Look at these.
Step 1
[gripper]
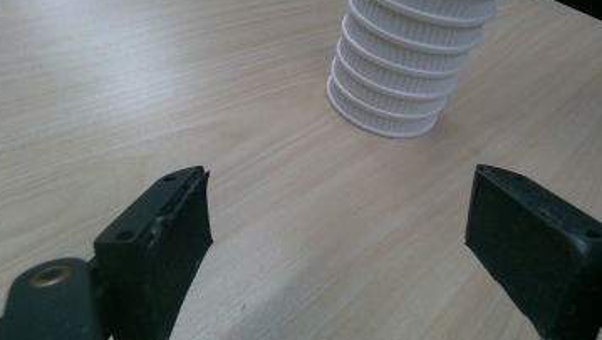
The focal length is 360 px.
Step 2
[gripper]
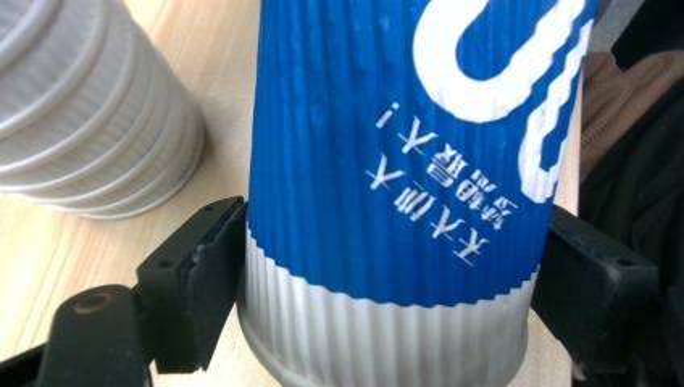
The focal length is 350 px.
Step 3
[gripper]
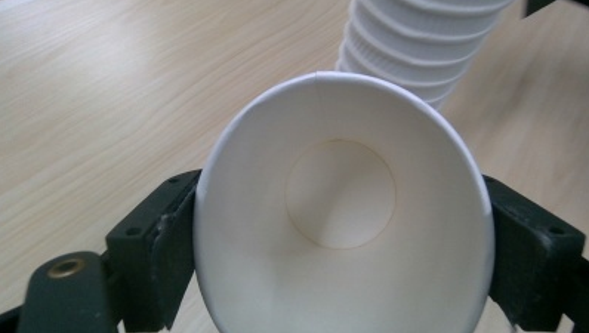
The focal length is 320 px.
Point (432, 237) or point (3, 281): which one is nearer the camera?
Point (432, 237).
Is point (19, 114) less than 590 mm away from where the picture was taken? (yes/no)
Yes.
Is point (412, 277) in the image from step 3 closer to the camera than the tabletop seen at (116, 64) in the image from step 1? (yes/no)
Yes.
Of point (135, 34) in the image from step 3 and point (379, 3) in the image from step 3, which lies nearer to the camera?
Point (379, 3) in the image from step 3.
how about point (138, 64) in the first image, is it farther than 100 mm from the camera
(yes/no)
Yes.
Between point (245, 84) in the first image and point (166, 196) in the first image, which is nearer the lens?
Point (166, 196) in the first image.
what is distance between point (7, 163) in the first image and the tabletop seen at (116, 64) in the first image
92 mm.
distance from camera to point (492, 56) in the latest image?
359 mm.
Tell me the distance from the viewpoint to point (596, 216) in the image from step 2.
229 mm.
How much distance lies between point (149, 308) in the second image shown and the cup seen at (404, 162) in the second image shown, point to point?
53 mm.
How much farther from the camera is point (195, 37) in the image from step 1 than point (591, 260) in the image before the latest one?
205 mm.
